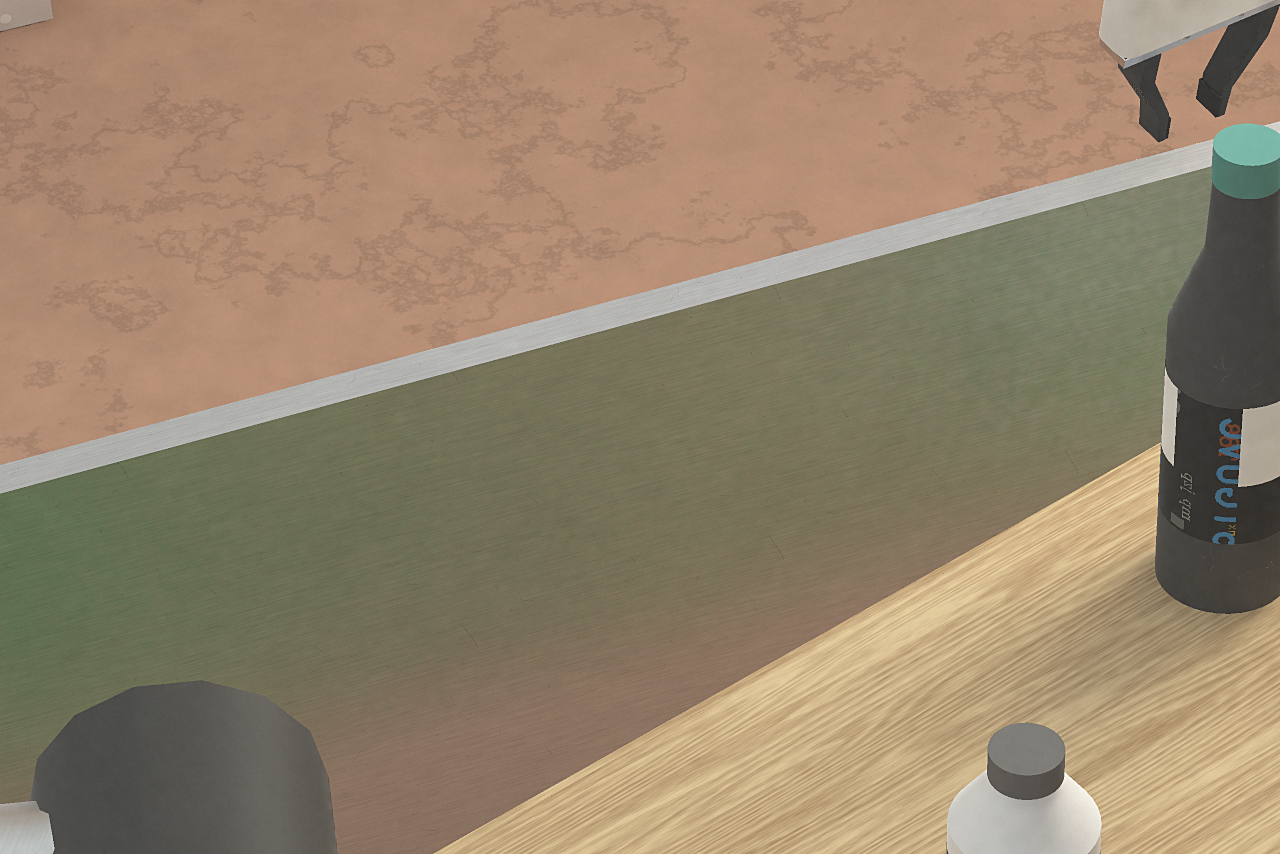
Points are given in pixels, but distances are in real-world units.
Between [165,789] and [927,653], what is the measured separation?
25.03 inches

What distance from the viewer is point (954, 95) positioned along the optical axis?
412.4cm

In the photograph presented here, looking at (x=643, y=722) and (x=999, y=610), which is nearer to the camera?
(x=999, y=610)

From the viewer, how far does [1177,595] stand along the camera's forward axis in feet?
6.891

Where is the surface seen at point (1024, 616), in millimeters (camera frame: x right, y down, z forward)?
(169, 83, 2097)

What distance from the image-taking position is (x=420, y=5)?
4.256 metres

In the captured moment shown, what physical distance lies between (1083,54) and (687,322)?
6.369 ft

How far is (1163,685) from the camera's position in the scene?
205.9 centimetres

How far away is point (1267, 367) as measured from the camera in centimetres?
201.0

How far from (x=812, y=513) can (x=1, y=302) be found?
1.669 m

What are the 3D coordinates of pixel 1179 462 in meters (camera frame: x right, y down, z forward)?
(0.232, 0.015, 2.056)

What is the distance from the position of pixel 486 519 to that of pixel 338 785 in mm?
167

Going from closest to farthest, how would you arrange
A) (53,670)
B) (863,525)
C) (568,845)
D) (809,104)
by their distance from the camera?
(568,845), (53,670), (863,525), (809,104)

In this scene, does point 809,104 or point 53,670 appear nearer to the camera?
point 53,670

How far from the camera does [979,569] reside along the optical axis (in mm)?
2122

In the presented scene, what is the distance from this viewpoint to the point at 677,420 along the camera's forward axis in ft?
7.592

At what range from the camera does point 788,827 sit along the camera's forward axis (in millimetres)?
1997
